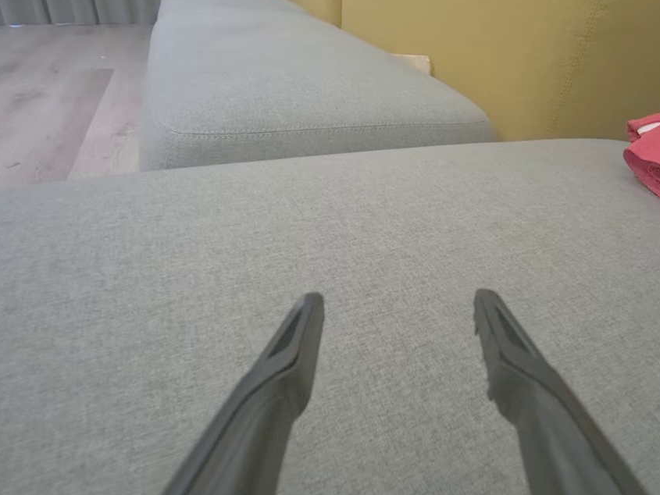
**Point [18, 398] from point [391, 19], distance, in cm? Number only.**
117.8

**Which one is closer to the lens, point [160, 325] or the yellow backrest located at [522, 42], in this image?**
point [160, 325]

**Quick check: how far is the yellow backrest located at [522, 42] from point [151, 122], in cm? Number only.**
59.6

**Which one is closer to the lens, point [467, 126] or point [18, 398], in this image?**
point [18, 398]

